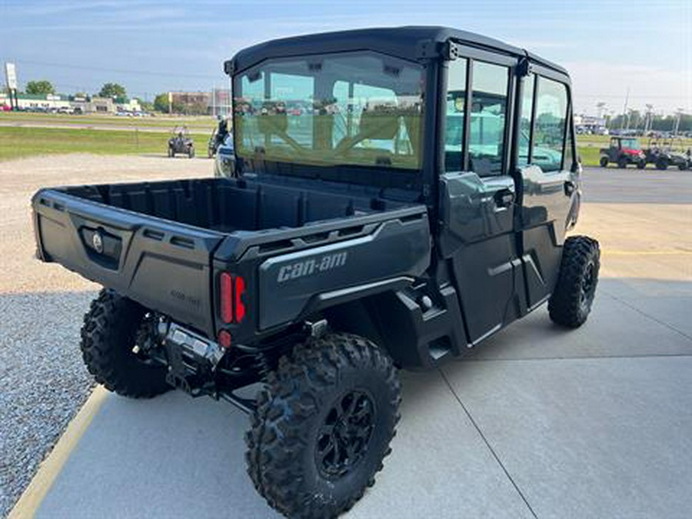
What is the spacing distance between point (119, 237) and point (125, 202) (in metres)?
1.11

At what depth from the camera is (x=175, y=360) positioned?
2.77 m

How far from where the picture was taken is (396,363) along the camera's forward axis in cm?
304

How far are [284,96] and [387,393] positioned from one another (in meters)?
2.00

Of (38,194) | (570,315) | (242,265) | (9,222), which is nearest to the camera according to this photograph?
(242,265)

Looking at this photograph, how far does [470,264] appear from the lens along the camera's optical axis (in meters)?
3.25

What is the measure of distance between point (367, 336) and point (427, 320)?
33cm

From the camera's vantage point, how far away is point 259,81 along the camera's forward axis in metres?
3.65

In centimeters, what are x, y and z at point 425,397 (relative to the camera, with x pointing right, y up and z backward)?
(52, -90, -363)

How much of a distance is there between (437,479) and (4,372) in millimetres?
2962

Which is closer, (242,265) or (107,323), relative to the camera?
(242,265)

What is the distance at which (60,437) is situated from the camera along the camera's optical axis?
3105 millimetres

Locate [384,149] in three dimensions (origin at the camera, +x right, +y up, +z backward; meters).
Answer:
(0.21, 0.62, -3.12)

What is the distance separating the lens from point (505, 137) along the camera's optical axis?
347 cm

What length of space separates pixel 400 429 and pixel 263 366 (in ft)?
3.33

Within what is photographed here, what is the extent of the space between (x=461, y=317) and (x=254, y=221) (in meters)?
1.49

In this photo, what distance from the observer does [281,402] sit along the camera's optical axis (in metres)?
2.30

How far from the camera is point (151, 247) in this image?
2.19 metres

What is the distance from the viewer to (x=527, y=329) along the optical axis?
193 inches

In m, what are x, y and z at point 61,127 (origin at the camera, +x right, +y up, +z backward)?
(-21.68, 10.09, -42.53)

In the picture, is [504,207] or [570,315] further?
[570,315]

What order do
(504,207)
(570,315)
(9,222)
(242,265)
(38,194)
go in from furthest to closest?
1. (9,222)
2. (570,315)
3. (504,207)
4. (38,194)
5. (242,265)
